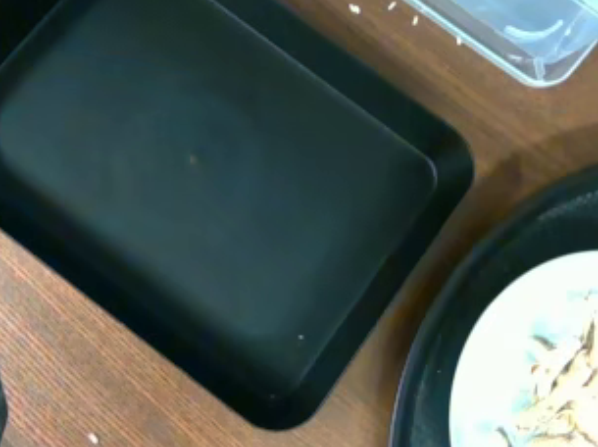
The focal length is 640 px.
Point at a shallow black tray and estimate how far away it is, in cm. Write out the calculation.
Location: (226, 181)
Endpoints: (80, 288), (287, 12)
Apparent span = √((287 − 80)² + (288 − 12)²) = 345 px
Actual span ≈ 19.8 cm
Depth = focal length × actual span / apparent span = 640 × 19.8 / 345 = 36.7 cm
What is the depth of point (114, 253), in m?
0.360
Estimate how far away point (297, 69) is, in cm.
39.1
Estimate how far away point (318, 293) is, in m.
0.365
